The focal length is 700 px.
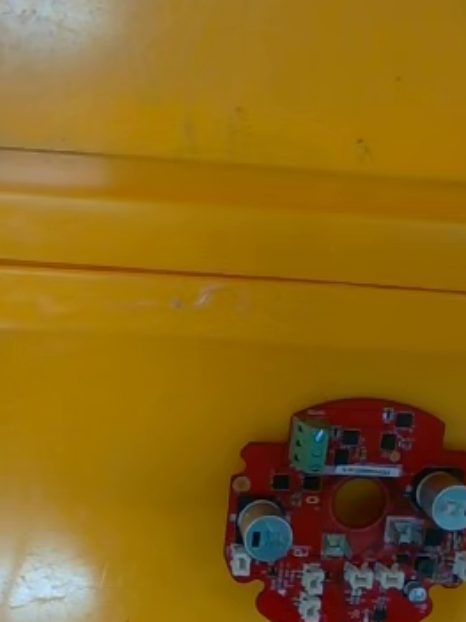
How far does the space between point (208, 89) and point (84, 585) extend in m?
0.178

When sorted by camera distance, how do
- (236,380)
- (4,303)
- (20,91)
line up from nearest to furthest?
1. (4,303)
2. (20,91)
3. (236,380)

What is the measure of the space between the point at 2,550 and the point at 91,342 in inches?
3.42

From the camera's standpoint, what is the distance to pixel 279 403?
0.779 feet

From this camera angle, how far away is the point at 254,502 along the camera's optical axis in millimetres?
235

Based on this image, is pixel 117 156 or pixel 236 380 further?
pixel 236 380

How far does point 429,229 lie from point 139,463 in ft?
0.424

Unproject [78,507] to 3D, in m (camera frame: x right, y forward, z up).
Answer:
(-0.055, 0.240, -0.070)

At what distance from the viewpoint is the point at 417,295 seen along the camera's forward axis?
0.537 ft

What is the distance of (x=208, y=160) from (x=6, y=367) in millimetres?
93

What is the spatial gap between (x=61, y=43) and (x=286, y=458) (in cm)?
14.8

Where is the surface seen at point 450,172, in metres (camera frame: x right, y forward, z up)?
(0.066, 0.223, 0.042)

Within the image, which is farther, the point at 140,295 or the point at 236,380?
the point at 236,380

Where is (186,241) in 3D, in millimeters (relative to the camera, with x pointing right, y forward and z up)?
(-10, 155, 15)

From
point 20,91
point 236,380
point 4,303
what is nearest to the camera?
point 4,303

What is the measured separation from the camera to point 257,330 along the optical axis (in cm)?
16.2

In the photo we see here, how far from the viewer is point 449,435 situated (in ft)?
0.816

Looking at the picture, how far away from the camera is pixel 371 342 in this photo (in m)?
0.166

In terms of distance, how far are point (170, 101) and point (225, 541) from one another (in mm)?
146

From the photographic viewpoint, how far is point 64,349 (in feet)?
0.735

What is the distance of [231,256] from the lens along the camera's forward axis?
157mm

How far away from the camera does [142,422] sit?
9.19 inches

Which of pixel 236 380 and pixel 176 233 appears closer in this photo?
pixel 176 233
